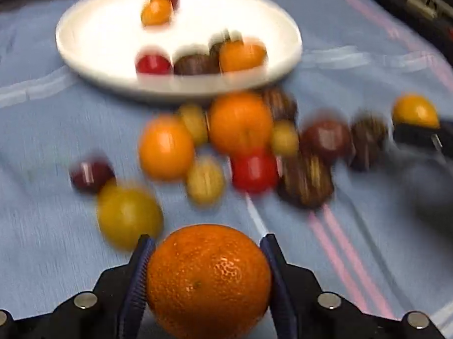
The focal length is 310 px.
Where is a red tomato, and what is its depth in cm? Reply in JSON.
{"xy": [254, 170], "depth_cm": 19.0}
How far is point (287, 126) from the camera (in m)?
0.225
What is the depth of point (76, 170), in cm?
17.6
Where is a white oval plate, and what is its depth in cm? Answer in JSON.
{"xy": [105, 35], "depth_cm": 30.5}
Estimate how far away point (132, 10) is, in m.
0.342
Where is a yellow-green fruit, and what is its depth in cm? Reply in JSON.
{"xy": [128, 212], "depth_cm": 15.1}
